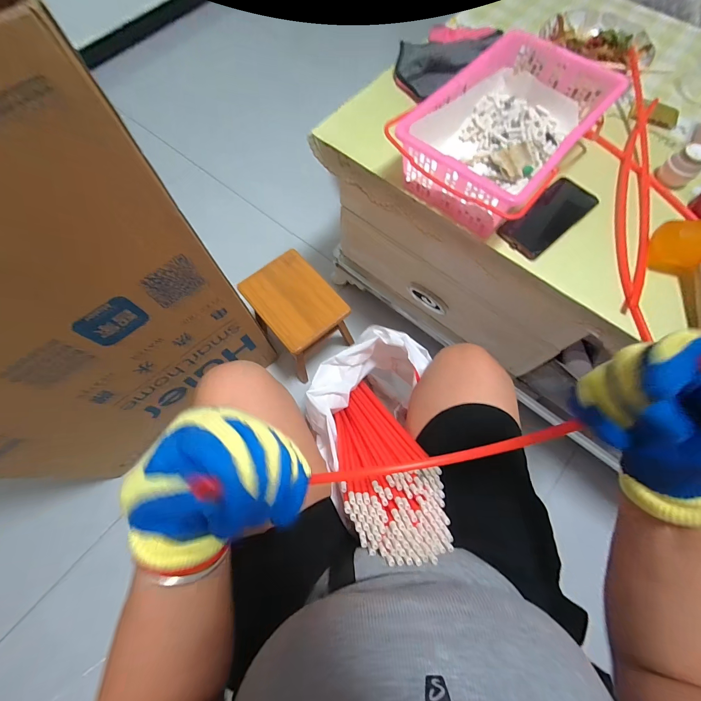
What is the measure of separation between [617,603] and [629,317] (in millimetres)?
351

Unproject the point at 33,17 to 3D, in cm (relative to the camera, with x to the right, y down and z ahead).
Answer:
(-23.3, -24.5, 23.8)

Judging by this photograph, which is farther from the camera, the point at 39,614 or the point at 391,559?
the point at 39,614

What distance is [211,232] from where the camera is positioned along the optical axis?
1.03 metres

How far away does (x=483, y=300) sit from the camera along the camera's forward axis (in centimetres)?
66.6

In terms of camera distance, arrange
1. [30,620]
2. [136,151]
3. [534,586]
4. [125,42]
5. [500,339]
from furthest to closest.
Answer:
[125,42]
[30,620]
[500,339]
[534,586]
[136,151]

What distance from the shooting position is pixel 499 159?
0.53 m

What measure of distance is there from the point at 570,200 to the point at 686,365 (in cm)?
49.6

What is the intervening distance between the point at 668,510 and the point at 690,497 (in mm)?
19

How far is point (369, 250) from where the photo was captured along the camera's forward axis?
2.664 ft

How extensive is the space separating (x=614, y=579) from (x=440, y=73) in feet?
2.65

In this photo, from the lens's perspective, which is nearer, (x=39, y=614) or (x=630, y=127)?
(x=630, y=127)

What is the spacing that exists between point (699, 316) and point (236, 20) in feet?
6.68

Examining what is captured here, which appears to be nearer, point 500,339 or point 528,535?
point 528,535

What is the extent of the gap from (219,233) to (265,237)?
0.478ft

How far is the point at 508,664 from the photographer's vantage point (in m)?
0.22

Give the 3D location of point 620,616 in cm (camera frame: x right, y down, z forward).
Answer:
(24.1, 23.7, 28.9)

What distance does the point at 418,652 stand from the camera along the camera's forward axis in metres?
0.22

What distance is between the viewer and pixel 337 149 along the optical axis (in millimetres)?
583

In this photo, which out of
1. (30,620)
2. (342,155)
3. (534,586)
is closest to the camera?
(534,586)

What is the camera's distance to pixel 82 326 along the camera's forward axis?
0.45 meters

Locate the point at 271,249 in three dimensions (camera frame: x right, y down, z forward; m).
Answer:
(-0.260, -0.332, 1.066)

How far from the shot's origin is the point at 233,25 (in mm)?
1466
